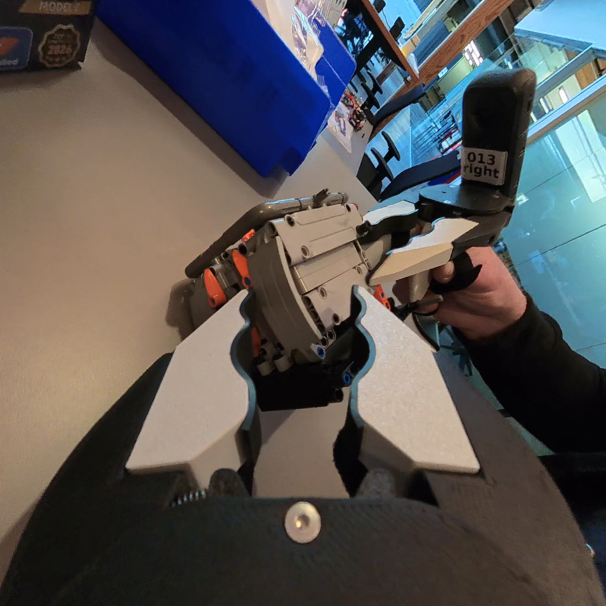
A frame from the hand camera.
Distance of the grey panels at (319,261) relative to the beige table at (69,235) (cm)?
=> roughly 14.2 cm
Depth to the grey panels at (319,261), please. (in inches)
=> 6.3 in from the camera.
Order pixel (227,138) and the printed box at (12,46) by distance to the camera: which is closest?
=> The printed box at (12,46) is closest.
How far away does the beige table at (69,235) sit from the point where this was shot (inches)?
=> Estimated at 6.6 in.
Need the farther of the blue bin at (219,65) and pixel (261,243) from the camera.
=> The blue bin at (219,65) is farther.
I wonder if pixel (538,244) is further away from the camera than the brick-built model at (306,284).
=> yes
